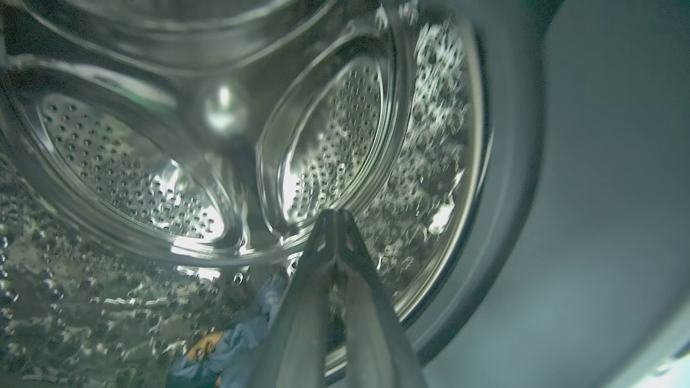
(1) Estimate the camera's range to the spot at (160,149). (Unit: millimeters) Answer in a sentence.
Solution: The range from the camera to the spot at (160,149) is 362 mm.
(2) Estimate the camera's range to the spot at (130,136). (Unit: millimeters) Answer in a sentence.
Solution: The range from the camera to the spot at (130,136) is 345 mm.
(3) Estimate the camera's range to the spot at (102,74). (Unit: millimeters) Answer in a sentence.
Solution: The range from the camera to the spot at (102,74) is 299 mm.
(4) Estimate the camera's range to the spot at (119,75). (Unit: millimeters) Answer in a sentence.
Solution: The range from the camera to the spot at (119,75) is 307 mm.
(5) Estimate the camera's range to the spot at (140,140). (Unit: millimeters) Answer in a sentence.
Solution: The range from the camera to the spot at (140,140) is 351 mm.
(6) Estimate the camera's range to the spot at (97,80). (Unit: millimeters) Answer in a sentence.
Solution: The range from the camera to the spot at (97,80) is 300 mm.
